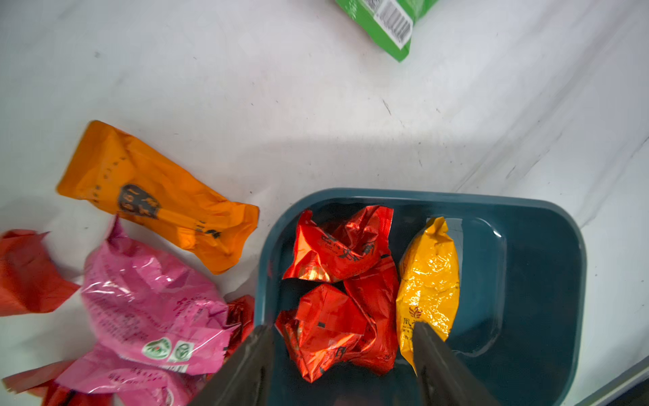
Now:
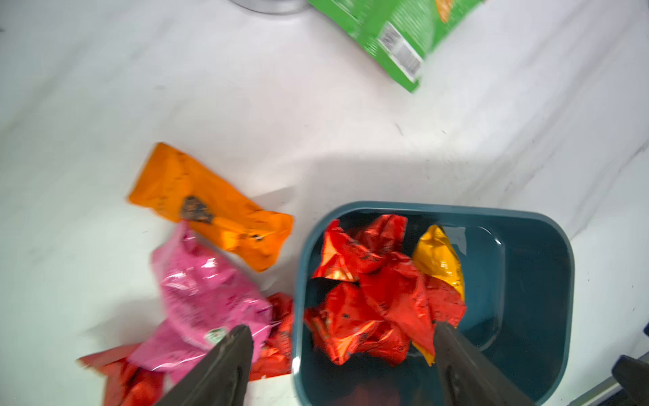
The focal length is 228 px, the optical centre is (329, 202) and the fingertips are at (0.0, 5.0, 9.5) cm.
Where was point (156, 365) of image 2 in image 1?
[93, 386]
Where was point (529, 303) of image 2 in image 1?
[535, 304]
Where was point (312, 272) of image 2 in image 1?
[283, 272]
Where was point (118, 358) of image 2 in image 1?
[44, 380]
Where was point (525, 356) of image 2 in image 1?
[530, 363]
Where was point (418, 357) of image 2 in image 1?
[406, 366]
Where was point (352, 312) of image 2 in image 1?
[328, 320]
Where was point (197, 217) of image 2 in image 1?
[141, 209]
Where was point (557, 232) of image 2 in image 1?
[566, 221]
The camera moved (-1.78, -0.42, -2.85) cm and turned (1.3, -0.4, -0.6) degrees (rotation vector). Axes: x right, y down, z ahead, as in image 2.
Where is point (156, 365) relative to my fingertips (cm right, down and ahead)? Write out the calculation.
Match in image 1: (93, 386)
Lens distortion: small
With the camera's turn undone = (93, 386) rotated by (-1.3, 0.4, 0.6) degrees = (90, 391)
Parallax in x = 90 - 156 = -66 px
Pixels from centre = 90 - 329 = -239 px
Depth = (focal length * move right - pixels from centre * move ahead) / parallax = (228 * (-1.78) - (-239) * (-2.85)) / (-66) = (-405.84 - 681.15) / (-66) = -1086.99 / (-66) = 16.5 cm
Right of the camera ~ -12.6 cm
Down from the camera ~ 11.1 cm
From the fingertips = (right, down, depth) - fingertips = (-12.6, 11.1, 16.5) - (0.0, 5.0, 9.5) = (-12.6, 6.1, 7.0) cm
Between the fingers? no
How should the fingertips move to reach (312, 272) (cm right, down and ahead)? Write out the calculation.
Match in image 1: (283, 272)
Lens distortion: small
With the camera's turn undone = (283, 272) rotated by (-1.3, 0.4, 0.6) degrees = (284, 277)
Parallax in x = 284 - 312 = -28 px
Pixels from centre = 284 - 329 = -45 px
Depth = (focal length * move right - pixels from centre * move ahead) / parallax = (228 * (-1.78) - (-45) * (-2.85)) / (-28) = (-405.84 - 128.25) / (-28) = -534.09 / (-28) = 19.1 cm
Right of the camera ~ -1.5 cm
Down from the camera ~ 5.5 cm
From the fingertips = (right, down, depth) - fingertips = (-1.5, 5.5, 19.1) - (0.0, 5.0, 9.5) = (-1.5, 0.5, 9.6) cm
Between the fingers? no
